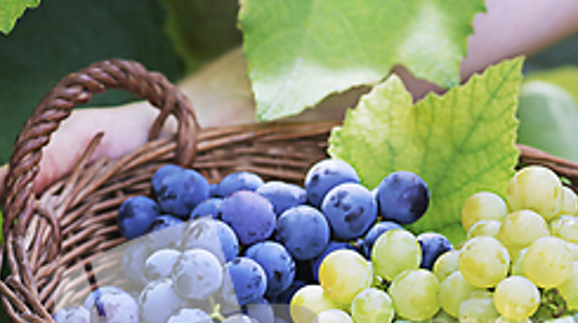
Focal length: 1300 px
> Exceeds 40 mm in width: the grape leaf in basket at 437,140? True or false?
True
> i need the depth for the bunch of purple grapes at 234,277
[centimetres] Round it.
61 cm
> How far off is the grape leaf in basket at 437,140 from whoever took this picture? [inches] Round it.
27 in
